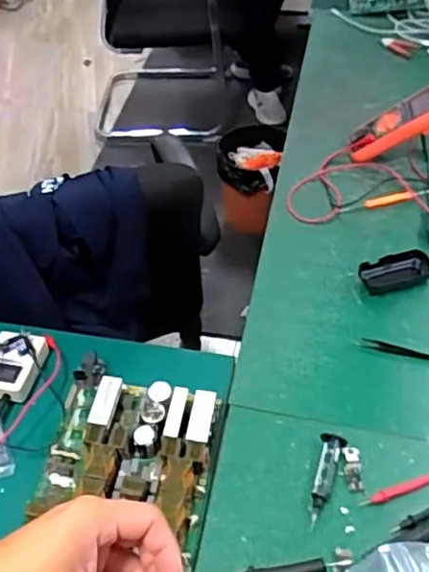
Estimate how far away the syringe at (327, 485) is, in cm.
73.3
